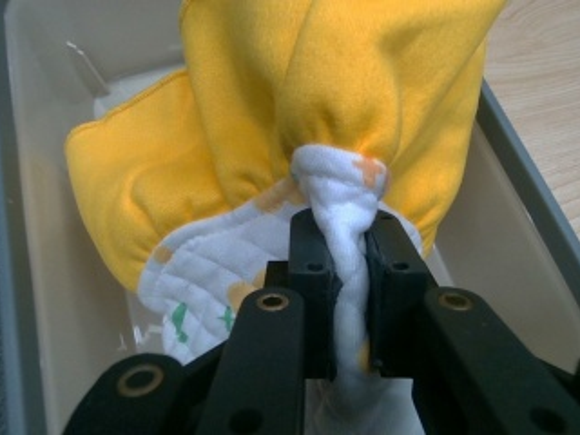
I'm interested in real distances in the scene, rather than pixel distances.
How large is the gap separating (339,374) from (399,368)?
0.012m

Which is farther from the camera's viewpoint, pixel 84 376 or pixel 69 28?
pixel 69 28

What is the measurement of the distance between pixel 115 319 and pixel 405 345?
0.534 ft

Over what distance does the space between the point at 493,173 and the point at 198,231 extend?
0.125 metres

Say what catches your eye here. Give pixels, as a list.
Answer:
- yellow cloth [316,100]

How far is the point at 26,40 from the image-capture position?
0.616ft

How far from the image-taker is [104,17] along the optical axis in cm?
22.0

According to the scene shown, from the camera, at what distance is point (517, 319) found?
171mm

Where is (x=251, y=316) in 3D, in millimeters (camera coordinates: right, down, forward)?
(-7, 17, 68)

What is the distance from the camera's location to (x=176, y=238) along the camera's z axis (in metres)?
0.125

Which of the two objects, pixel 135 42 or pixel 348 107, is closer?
pixel 348 107

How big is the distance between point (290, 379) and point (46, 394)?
11.3cm

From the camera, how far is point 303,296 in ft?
0.255

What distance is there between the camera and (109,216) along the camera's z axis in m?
0.138

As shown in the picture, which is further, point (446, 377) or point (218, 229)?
point (218, 229)

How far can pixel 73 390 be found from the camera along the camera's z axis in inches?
5.64

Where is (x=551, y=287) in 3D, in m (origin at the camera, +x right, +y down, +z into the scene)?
(0.101, 0.027, 0.148)

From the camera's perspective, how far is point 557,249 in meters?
0.144
